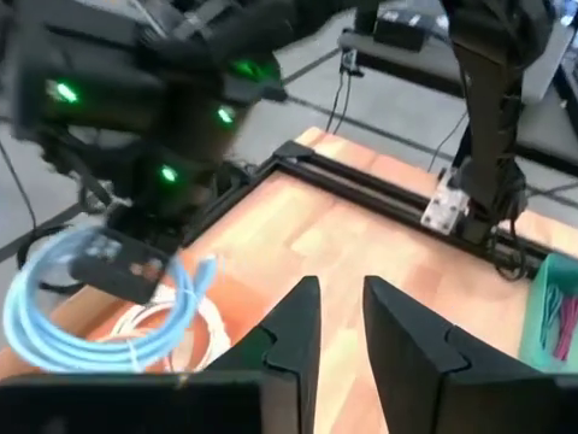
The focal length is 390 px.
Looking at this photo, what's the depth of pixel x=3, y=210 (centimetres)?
roughly 188.3 cm

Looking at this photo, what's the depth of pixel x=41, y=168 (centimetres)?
roughly 213.9 cm

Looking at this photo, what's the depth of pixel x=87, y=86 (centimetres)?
roughly 18.9 cm

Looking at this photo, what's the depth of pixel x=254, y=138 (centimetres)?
roughly 242.7 cm

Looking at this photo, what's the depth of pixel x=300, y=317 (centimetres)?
roughly 7.9 cm

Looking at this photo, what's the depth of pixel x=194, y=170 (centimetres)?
roughly 25.5 cm

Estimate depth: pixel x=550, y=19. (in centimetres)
roughly 33.2 cm

